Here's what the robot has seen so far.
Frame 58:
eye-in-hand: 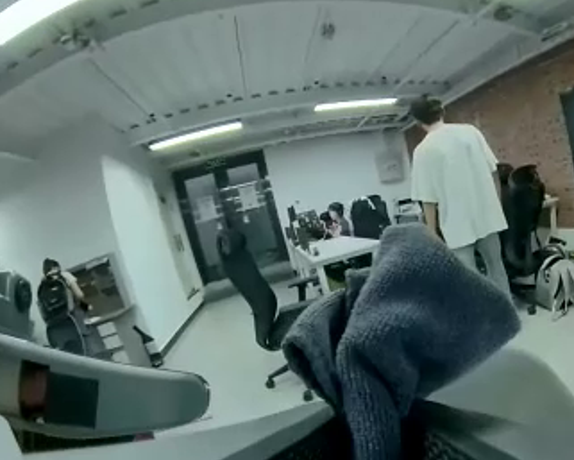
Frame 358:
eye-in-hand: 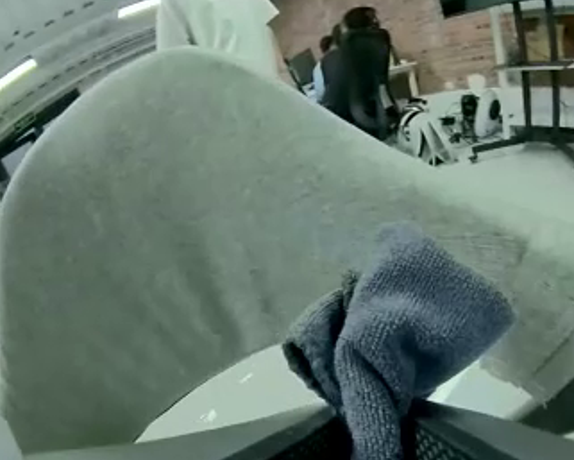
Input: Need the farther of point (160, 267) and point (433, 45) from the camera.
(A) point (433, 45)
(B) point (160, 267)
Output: A
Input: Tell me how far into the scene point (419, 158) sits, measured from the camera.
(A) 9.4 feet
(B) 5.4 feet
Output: B
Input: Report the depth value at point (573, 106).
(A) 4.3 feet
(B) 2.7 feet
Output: A
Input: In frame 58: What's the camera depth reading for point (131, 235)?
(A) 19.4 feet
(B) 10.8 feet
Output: B
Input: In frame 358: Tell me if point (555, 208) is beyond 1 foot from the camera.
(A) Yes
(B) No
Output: A
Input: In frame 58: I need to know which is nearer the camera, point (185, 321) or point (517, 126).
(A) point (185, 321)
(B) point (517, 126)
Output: B
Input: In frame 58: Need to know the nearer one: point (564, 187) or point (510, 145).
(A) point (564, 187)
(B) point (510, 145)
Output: A
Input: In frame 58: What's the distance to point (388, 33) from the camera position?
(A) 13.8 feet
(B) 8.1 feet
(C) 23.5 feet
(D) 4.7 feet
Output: B
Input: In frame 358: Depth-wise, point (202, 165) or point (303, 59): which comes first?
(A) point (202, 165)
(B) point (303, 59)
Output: A
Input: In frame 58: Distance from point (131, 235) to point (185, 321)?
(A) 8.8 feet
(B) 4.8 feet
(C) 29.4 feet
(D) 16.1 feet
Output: B
